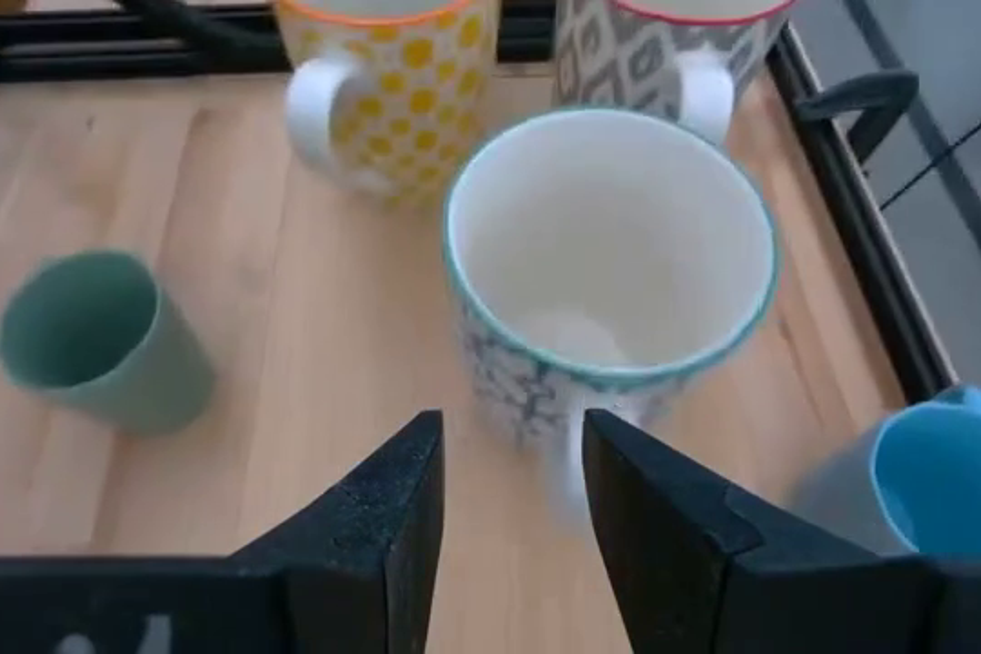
If the yellow patterned mug at pixel 393,57 were pushed toward the right edge of the photo, would it get horizontally farther from the handle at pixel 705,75? -> No.
If something is placed just right of the green mug at pixel 99,347 in the picture, is it on the side of the green mug at pixel 99,347 that faces the grey-and-white patterned mug at pixel 660,57? -> Yes.
If a laser pointer's dot moved from the handle to the yellow patterned mug at pixel 393,57 on a screen displaying this picture, would it travel right or left? -> Left.
Of the grey-and-white patterned mug at pixel 660,57 and the green mug at pixel 99,347, is the grey-and-white patterned mug at pixel 660,57 the one that isn't nearer the camera? -> No.
Relative to the gripper, which way, right or left in the camera view, is the green mug at pixel 99,347's sideways misalignment? -> Left.
Would an on-camera flash light the handle more strongly than the green mug at pixel 99,347? -> Yes.
